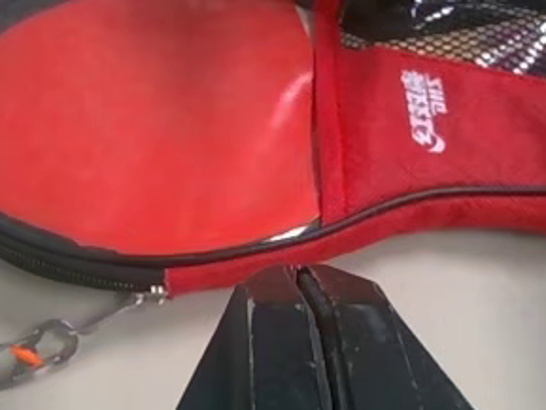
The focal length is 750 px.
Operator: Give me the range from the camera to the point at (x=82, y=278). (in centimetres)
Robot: I'd estimate 22.8 centimetres.
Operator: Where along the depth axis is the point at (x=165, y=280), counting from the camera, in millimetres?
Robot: That's 229 millimetres.
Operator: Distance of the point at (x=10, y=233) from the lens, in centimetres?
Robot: The depth is 23.1 centimetres.
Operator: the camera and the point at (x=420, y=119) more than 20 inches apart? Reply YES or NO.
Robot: NO.
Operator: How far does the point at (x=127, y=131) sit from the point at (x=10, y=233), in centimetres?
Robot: About 5.8 centimetres.
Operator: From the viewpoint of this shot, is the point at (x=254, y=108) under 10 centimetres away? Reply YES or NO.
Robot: NO.
